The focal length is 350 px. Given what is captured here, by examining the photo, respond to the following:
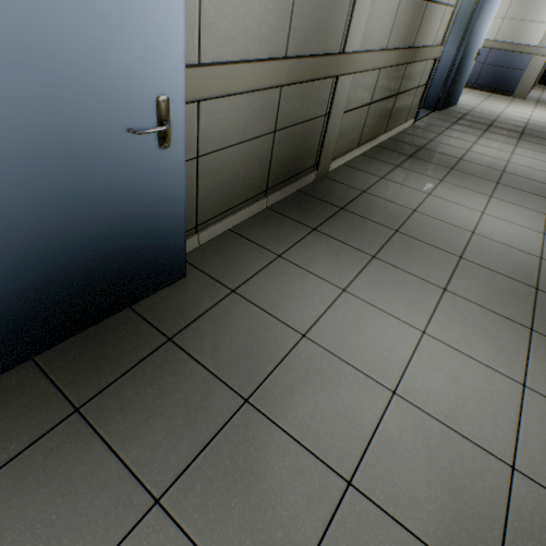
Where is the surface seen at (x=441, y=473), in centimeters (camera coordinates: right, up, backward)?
(66, -79, -150)

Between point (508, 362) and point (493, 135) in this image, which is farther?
point (493, 135)

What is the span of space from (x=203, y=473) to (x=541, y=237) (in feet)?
11.1

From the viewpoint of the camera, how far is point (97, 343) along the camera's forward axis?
1.68 metres

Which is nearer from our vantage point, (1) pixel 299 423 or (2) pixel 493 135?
(1) pixel 299 423

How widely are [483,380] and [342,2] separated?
2.68 m

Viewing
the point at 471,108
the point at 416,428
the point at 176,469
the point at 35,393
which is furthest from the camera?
the point at 471,108

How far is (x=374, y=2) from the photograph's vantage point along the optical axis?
9.57ft

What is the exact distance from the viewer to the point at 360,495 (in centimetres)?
138

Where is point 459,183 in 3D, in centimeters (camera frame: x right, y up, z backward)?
(205, 101, -398)

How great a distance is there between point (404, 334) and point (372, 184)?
2.04 metres

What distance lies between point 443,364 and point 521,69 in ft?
33.8

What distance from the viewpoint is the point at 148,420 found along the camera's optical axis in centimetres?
145

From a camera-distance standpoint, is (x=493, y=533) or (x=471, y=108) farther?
(x=471, y=108)

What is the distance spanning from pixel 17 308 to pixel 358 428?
1503 millimetres

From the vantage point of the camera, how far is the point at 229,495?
1.30 meters

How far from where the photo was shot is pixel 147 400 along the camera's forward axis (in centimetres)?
151

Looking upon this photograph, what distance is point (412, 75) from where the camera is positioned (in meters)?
4.70

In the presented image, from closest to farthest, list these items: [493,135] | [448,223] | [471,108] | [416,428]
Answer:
[416,428] → [448,223] → [493,135] → [471,108]

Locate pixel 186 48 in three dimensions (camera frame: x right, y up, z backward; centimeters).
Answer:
(-42, 109, -159)

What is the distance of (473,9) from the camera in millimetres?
5681

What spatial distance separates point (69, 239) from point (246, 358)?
980 millimetres

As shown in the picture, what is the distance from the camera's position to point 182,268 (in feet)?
6.67
